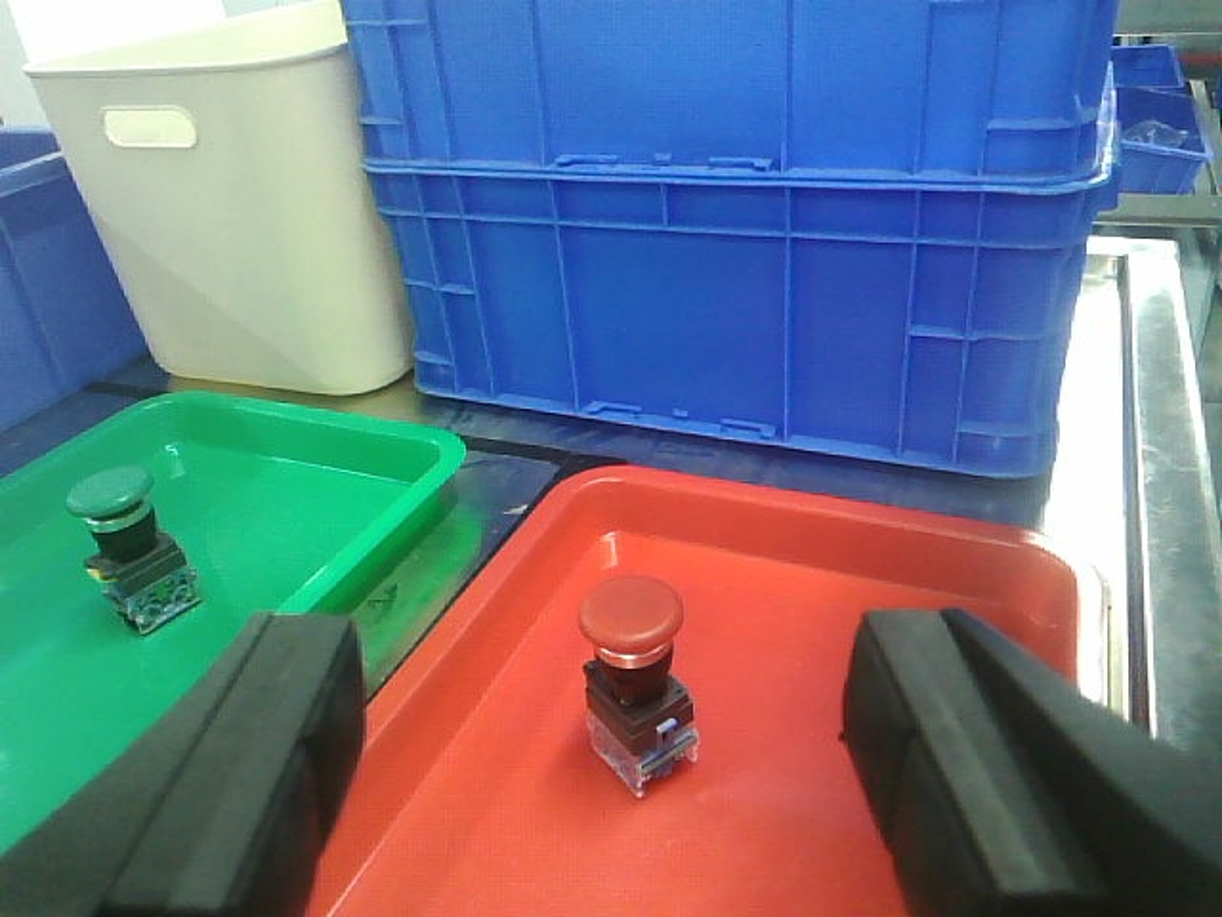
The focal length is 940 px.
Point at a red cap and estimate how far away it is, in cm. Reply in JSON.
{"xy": [631, 612], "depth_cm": 33.4}
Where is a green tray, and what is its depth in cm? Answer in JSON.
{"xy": [294, 505], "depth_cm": 55.8}
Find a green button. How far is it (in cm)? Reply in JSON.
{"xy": [111, 491], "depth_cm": 44.2}
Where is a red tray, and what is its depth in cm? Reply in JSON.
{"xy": [485, 810], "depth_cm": 36.0}
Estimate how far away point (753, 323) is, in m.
0.53
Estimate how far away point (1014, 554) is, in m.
0.42
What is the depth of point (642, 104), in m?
0.49
